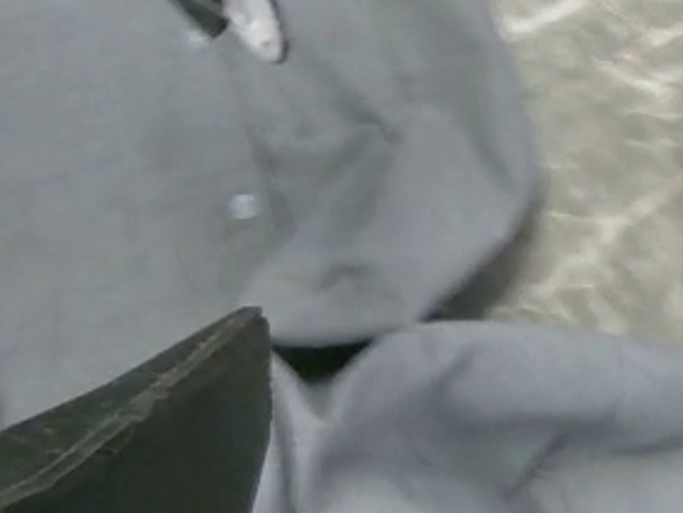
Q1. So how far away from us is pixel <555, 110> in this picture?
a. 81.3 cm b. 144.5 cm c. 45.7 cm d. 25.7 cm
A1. c

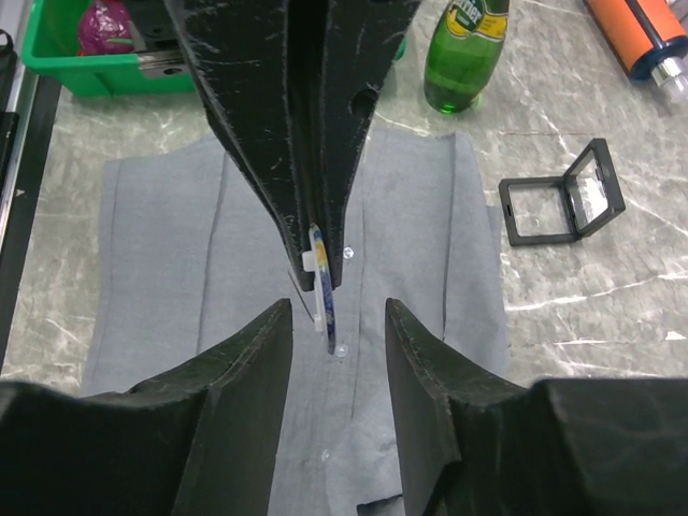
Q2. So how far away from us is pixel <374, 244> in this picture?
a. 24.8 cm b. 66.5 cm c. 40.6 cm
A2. c

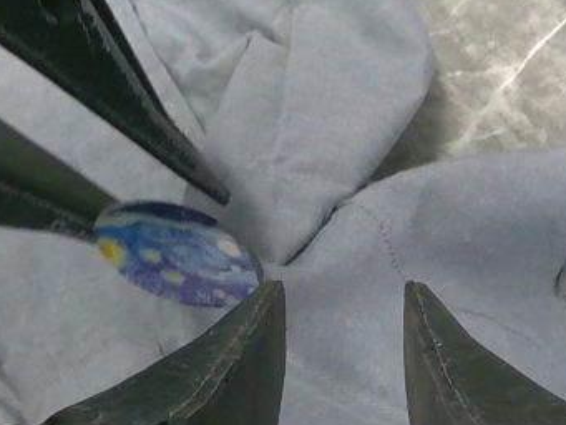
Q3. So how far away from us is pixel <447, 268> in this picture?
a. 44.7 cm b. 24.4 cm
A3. b

